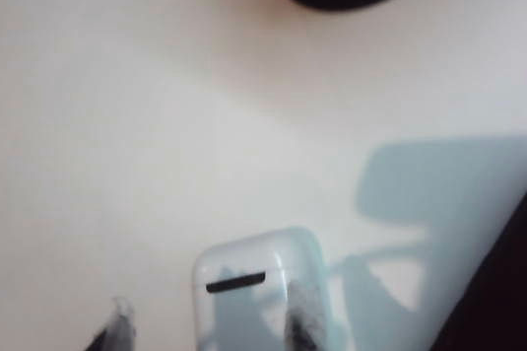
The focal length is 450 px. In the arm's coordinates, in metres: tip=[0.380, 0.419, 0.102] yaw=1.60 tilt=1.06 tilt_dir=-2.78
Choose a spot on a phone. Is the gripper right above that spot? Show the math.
Phone: at (249, 320)
Where the gripper would land: (287, 329)
Gap right in the image ~ -0.012 m
Gap up in the image ~ 0.001 m
Image right, in the arm's axes = (cos(yaw), sin(yaw)) = (cos(1.60), sin(1.60)) = (-0.029, 1.000)
Image up, in the arm's axes = (-sin(yaw), cos(yaw)) = (-1.000, -0.029)
Move = gap right * image right + gap up * image up = -0.012 * (-0.029, 1.000) + 0.001 * (-1.000, -0.029) = (-0.001, -0.012) m
New position = tip + move = (0.380, 0.419) + (-0.001, -0.012) = (0.379, 0.407) m
Length of the move = sqrt((-0.001)**2 + (-0.012)**2) = 0.012 m
Lined up (within 0.02 m)? 0.012 < 0.02, so yes
